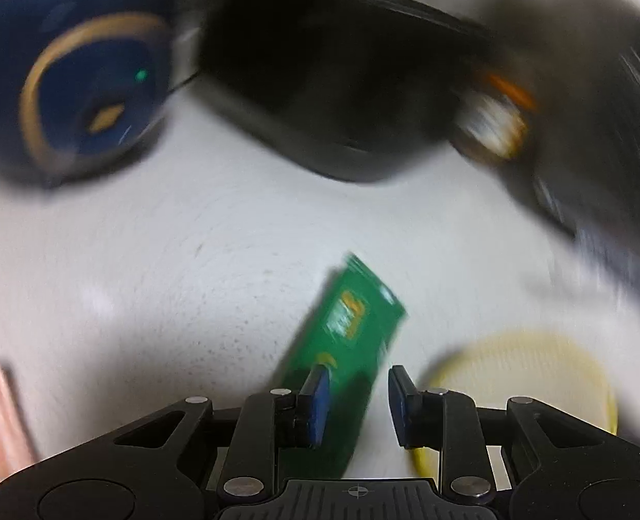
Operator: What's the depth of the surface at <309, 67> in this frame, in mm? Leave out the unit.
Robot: 278
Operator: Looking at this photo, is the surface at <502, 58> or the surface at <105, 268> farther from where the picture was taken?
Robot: surface at <502, 58>
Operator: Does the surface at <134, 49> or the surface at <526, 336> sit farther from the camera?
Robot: surface at <526, 336>
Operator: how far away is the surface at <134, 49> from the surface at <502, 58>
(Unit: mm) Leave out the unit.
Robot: 477
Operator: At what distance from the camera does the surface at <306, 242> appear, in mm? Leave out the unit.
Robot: 276
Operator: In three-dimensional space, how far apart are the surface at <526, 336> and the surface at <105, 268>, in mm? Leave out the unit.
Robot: 299
